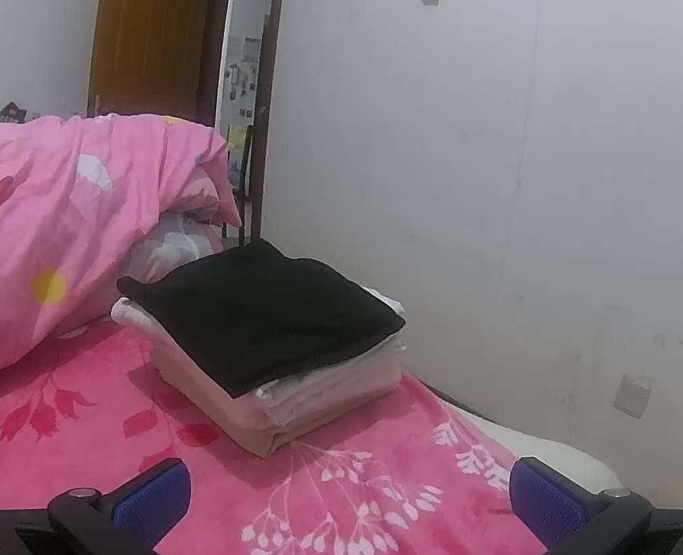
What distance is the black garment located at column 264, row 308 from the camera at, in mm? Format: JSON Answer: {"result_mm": 483}
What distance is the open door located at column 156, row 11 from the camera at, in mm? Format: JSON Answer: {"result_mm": 1908}
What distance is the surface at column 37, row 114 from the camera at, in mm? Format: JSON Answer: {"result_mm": 1870}
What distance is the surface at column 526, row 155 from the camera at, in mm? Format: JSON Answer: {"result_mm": 1127}
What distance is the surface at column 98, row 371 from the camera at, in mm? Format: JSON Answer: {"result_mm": 573}
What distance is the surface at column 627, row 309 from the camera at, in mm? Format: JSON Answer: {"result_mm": 976}
